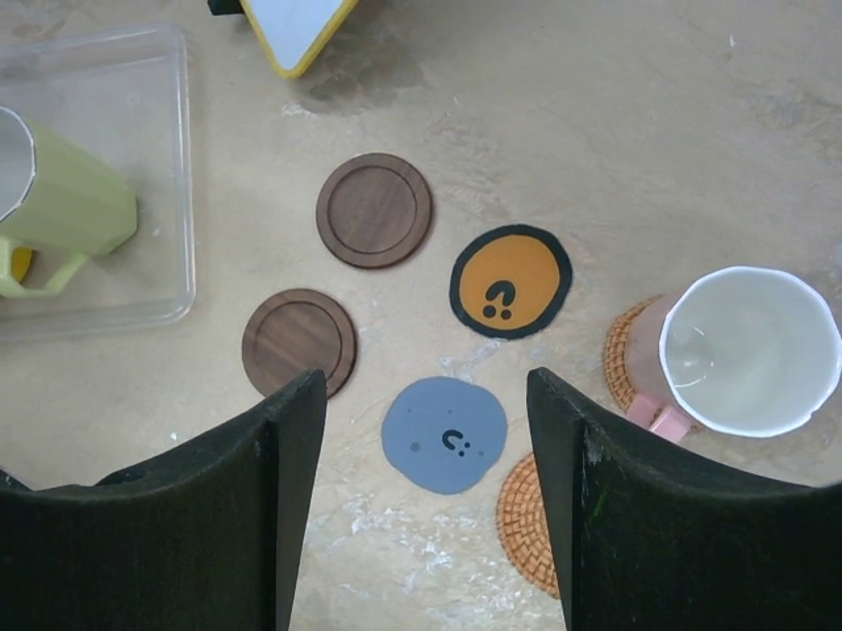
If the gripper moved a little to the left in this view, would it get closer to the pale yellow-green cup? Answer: Yes.
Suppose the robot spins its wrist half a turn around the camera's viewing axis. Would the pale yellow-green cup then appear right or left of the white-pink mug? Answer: Right.
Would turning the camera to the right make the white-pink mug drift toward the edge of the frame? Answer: No.
